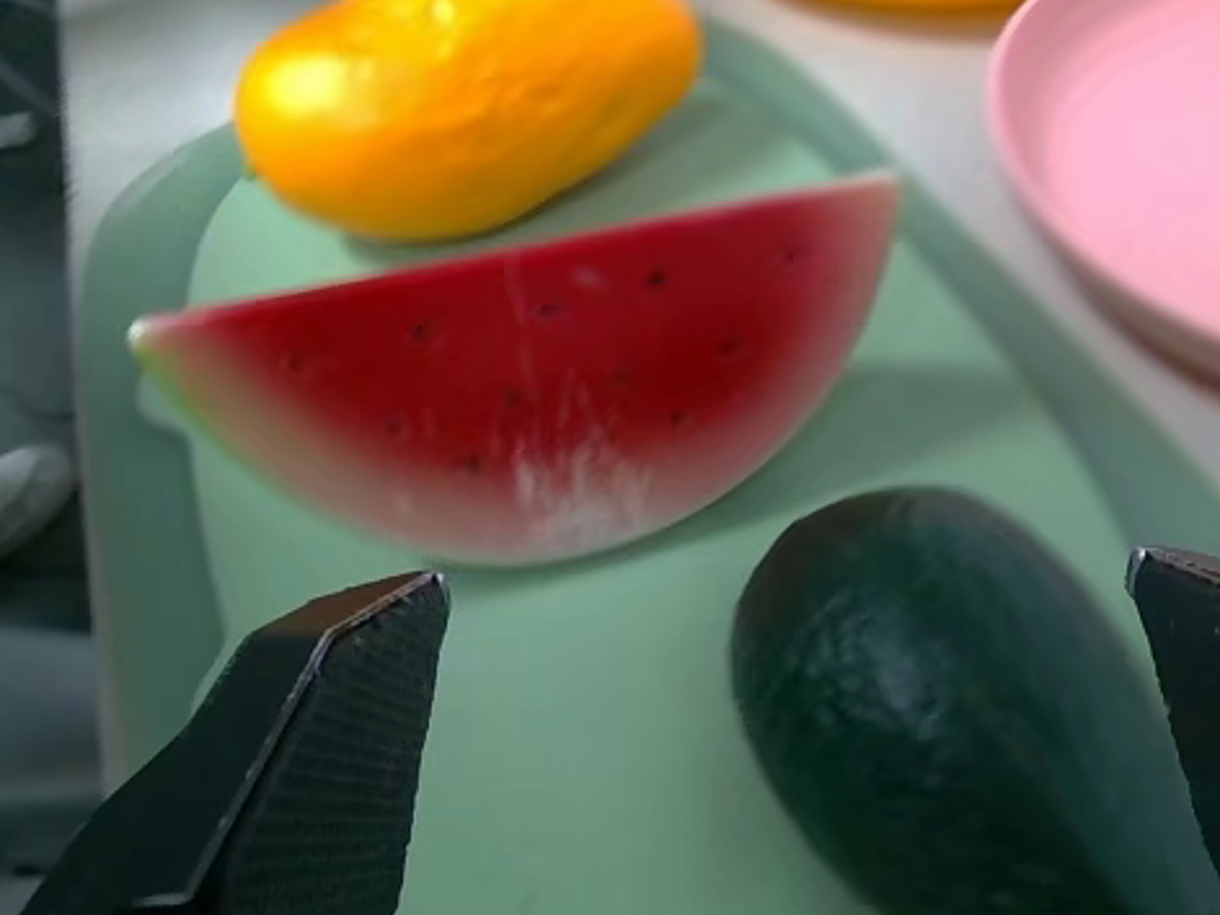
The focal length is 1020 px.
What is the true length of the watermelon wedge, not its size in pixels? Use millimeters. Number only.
117
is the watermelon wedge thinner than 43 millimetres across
no
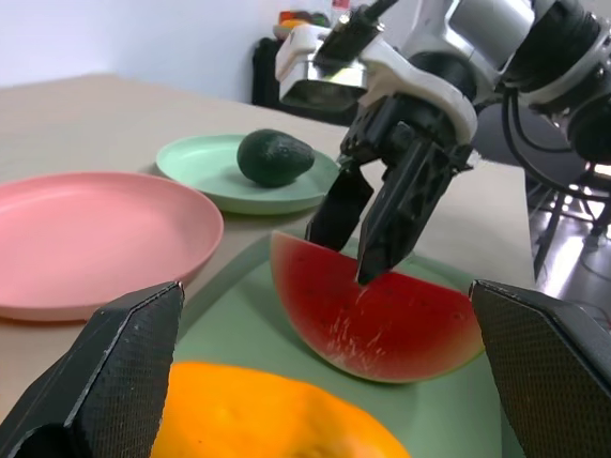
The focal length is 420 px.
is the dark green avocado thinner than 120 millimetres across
yes
